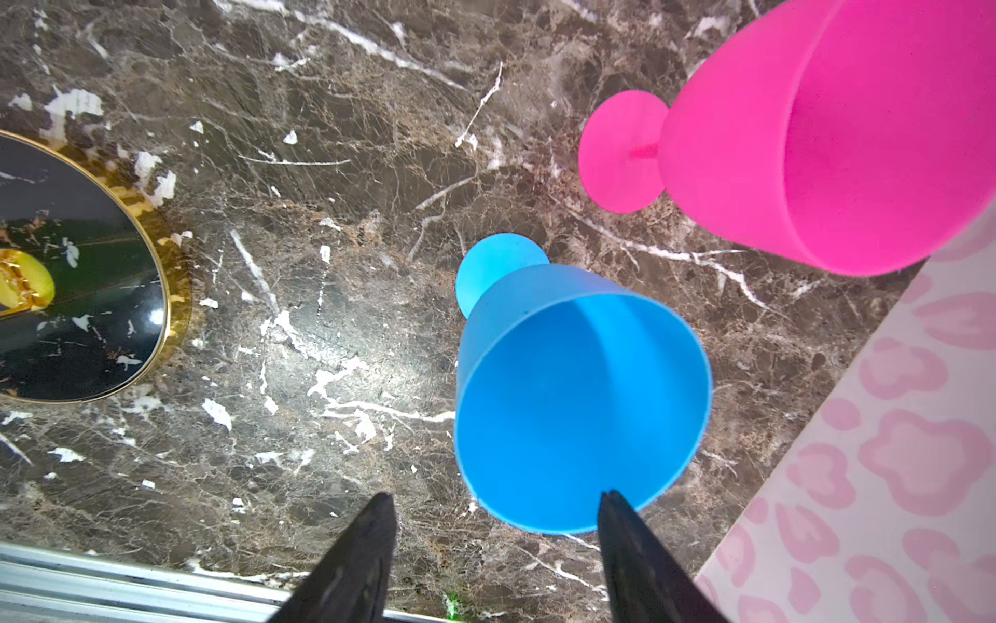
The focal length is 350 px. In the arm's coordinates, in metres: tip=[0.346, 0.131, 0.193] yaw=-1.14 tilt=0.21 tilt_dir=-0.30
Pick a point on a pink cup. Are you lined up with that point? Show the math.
Pink cup: pixel (876, 154)
Going straight down, the gripper lands at: (480, 450)
Error right in the image ≈ 0.148 m
Error up in the image ≈ 0.090 m
Image right, in the arm's axes = (cos(yaw), sin(yaw)) = (cos(-1.14), sin(-1.14)) = (0.418, -0.909)
Image up, in the arm's axes = (-sin(yaw), cos(yaw)) = (0.909, 0.418)
Move = error right · image right + error up · image up = 0.148 · (0.418, -0.909) + 0.090 · (0.909, 0.418) = (0.144, -0.097) m
New position = tip + move = (0.346, 0.131) + (0.144, -0.097) = (0.490, 0.034) m
Length of the move = √(0.144² + (-0.097)²) = 0.174 m
Lined up (within 0.02 m)? 0.174 ≥ 0.02, so no
